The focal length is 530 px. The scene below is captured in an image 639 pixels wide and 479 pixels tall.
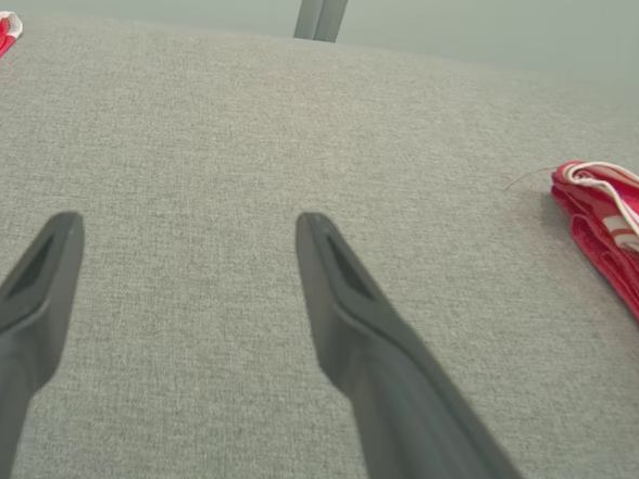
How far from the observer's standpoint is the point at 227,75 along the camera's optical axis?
372 millimetres

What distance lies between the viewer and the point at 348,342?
84 millimetres

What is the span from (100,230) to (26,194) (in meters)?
0.044

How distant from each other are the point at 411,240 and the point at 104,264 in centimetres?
14.9

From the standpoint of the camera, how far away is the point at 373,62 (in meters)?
0.465

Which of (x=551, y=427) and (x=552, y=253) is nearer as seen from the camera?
(x=551, y=427)

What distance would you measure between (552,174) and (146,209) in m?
0.226

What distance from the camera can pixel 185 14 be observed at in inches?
29.29

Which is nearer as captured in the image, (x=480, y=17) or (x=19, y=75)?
(x=19, y=75)

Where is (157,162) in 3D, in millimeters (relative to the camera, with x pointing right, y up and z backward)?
(-85, 41, -272)

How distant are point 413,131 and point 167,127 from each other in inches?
6.30

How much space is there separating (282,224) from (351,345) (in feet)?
0.605

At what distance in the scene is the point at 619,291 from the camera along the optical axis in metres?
0.291

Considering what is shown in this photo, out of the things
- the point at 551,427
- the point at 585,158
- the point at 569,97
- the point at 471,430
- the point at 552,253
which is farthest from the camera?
the point at 569,97

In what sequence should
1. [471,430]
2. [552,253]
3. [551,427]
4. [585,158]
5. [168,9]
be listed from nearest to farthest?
[471,430] → [551,427] → [552,253] → [585,158] → [168,9]

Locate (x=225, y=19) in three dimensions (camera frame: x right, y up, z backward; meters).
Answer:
(-0.134, 0.330, -0.763)

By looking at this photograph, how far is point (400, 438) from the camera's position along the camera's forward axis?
0.071 metres

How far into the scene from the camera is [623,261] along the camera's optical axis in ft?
0.968

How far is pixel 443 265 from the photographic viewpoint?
27.5 centimetres

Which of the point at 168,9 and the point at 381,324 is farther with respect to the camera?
the point at 168,9

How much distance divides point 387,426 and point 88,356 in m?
0.148

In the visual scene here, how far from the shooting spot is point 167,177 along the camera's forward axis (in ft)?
0.874

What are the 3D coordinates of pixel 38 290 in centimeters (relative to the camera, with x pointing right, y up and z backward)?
(-4.2, -0.8, -7.4)
